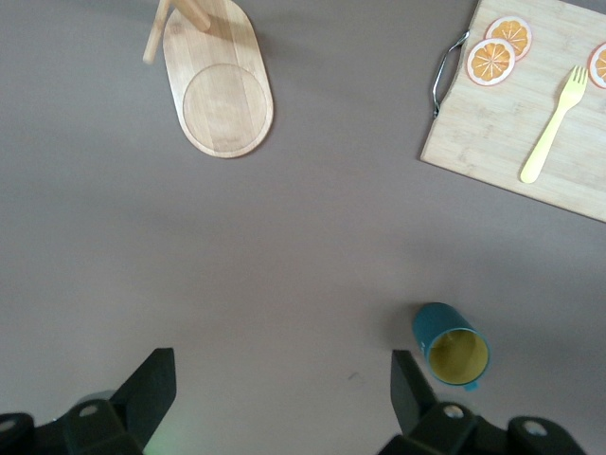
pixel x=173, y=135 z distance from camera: 53.5 centimetres.
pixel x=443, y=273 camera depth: 54.9 centimetres.
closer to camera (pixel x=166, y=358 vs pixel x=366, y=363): Pixel x=166, y=358.
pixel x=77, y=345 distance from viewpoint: 60.7 centimetres.
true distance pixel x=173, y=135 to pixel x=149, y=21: 15.7 centimetres.
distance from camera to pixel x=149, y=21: 50.9 centimetres.
